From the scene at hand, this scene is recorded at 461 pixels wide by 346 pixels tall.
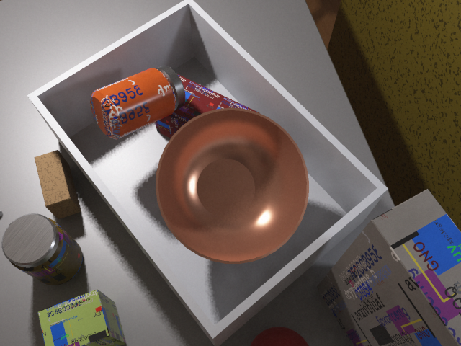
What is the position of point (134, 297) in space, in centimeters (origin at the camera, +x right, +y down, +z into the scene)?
(-12.5, 16.2, 62.4)

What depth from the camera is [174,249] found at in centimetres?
64.7

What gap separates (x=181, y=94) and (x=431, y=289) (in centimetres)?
38.2

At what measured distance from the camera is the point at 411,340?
16.44 inches

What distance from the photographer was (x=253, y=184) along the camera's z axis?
633 millimetres

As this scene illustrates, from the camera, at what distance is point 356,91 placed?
3.685 ft

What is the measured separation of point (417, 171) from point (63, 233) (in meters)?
0.666

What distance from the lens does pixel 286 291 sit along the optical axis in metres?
0.627

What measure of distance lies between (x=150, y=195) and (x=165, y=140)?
9.0cm

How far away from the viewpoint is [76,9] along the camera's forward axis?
2.708 ft

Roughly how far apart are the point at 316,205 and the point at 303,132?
0.111m

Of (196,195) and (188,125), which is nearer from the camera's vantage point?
(188,125)

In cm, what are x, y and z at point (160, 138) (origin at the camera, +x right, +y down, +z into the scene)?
(-10.4, -5.1, 71.8)

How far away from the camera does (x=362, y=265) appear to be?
1.456 feet

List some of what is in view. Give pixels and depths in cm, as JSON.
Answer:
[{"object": "box", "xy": [82, 322], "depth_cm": 52.5}]

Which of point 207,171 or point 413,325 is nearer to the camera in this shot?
point 413,325

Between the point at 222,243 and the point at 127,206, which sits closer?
the point at 222,243

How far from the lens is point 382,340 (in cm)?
48.6
